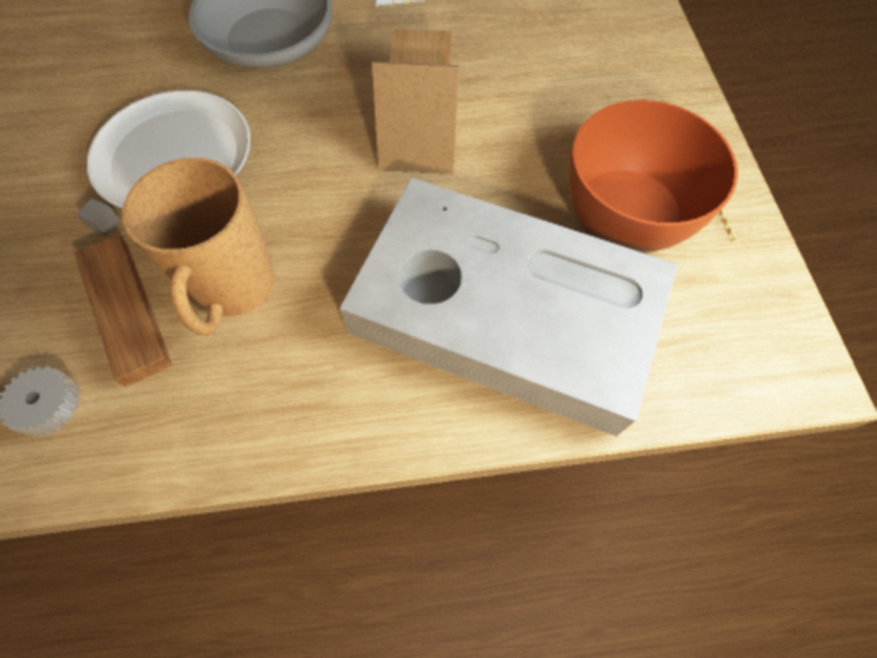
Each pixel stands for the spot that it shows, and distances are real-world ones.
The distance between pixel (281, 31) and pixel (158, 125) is 16.5 centimeters.
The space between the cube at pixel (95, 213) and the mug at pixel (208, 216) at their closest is 9.2 centimeters.
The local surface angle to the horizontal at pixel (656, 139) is 75 deg.
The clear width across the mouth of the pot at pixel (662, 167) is 12.3 centimeters.
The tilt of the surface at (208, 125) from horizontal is 0 deg.
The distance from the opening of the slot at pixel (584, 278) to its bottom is 0.6 centimeters.
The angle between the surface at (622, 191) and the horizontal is 0 deg.
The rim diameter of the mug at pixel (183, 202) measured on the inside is 7.3 centimeters.
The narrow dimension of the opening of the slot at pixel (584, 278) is 2.7 centimeters.
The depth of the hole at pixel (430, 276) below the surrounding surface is 3.5 centimeters.
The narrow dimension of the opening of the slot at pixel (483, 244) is 1.2 centimeters.
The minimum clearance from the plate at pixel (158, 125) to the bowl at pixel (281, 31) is 3.6 centimeters.
